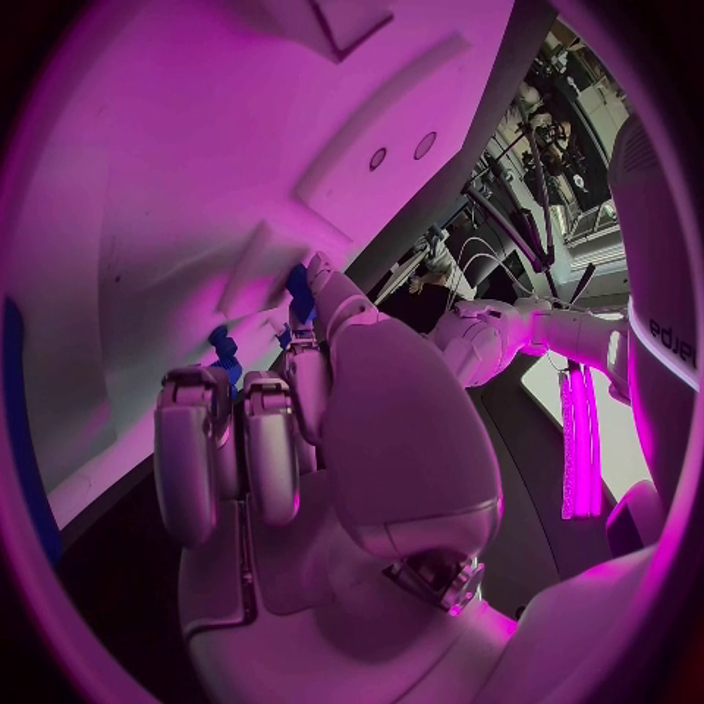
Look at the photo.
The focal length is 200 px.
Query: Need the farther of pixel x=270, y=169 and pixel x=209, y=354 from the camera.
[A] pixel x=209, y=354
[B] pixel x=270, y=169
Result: A
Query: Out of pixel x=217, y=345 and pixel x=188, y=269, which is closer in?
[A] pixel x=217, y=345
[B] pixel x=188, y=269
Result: B
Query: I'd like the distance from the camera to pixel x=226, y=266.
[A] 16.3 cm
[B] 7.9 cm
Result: B
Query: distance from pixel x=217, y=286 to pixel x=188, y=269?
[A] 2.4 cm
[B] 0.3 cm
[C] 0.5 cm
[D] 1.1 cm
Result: A
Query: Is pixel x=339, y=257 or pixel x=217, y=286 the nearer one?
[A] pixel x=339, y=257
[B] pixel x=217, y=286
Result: B
